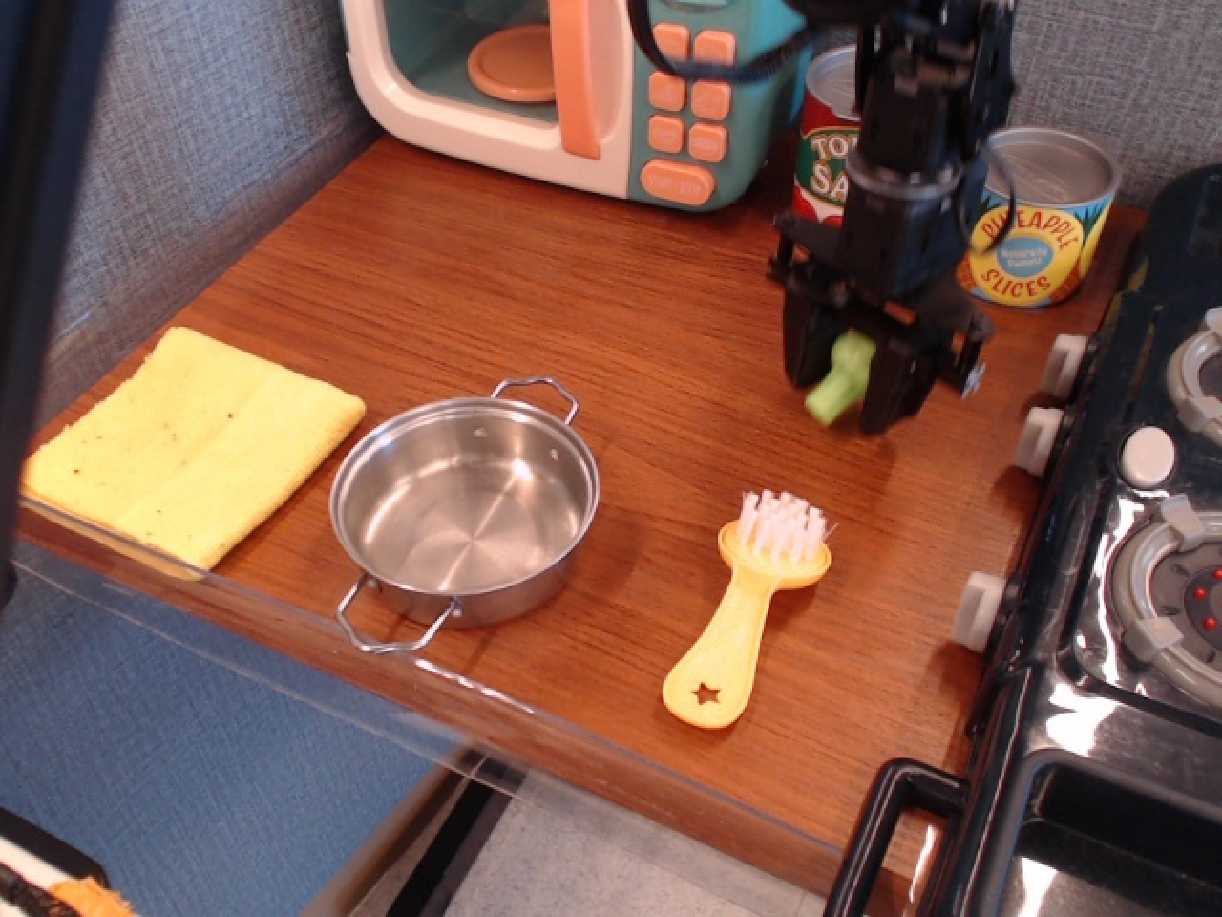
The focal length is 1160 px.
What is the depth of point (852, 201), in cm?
42.2
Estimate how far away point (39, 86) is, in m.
0.136
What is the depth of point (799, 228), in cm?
46.0
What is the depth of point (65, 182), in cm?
14.4
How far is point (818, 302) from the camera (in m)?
0.461
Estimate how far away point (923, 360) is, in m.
0.437
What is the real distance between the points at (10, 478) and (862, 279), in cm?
33.7
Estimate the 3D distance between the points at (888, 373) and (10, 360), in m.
0.346
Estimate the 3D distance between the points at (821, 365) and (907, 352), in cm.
6.6
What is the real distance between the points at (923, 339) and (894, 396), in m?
0.025
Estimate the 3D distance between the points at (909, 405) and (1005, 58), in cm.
14.4
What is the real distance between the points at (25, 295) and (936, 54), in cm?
33.3
